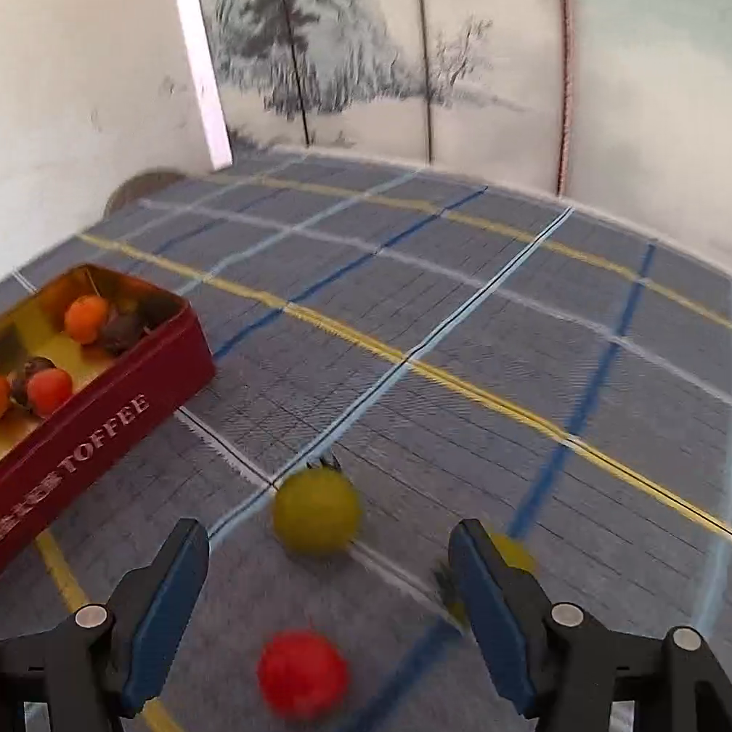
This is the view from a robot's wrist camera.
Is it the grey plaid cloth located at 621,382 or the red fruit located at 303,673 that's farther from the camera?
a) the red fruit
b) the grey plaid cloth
b)
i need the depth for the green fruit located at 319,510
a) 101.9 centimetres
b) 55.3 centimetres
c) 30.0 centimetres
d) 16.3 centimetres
d)
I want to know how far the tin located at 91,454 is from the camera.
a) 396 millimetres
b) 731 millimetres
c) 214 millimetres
c)
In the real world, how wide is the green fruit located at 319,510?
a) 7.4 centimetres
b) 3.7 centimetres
b)
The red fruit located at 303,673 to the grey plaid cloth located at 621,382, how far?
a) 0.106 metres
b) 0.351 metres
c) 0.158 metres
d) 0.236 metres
d)
